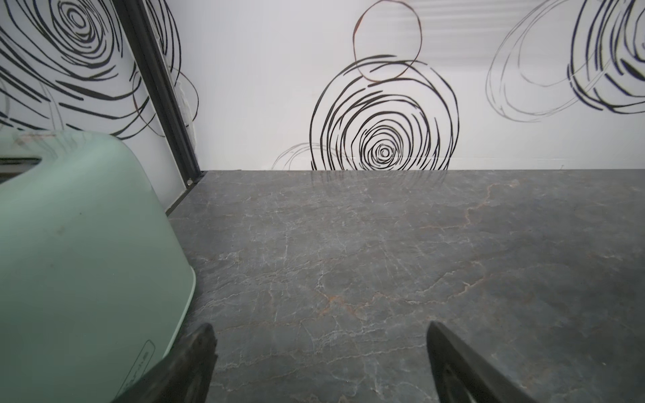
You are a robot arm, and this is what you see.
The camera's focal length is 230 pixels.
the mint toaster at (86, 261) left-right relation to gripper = left
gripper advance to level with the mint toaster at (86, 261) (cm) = 3.7
